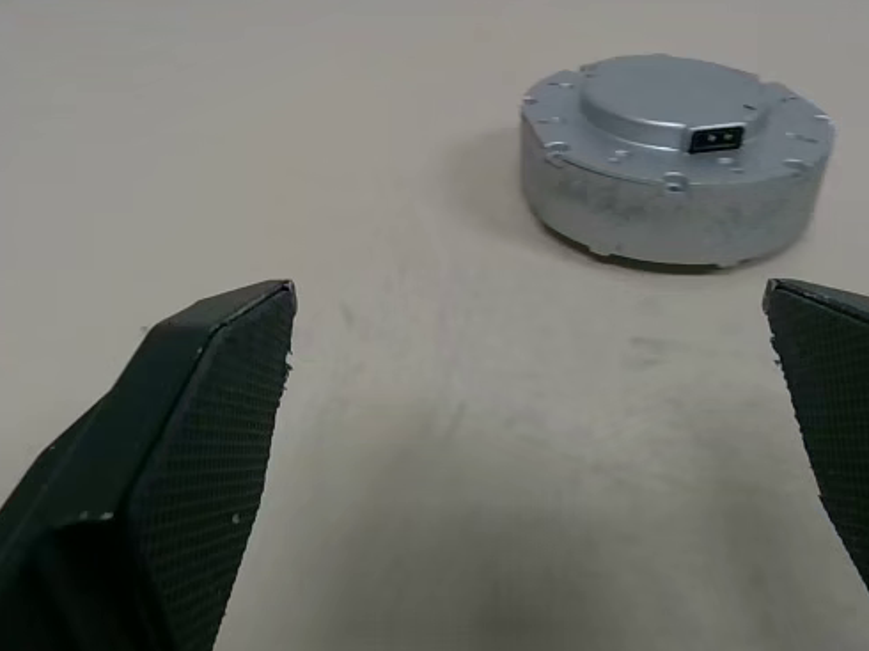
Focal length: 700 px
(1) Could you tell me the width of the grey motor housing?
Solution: 3.2 inches.
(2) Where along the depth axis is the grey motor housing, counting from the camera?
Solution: 7.1 inches.
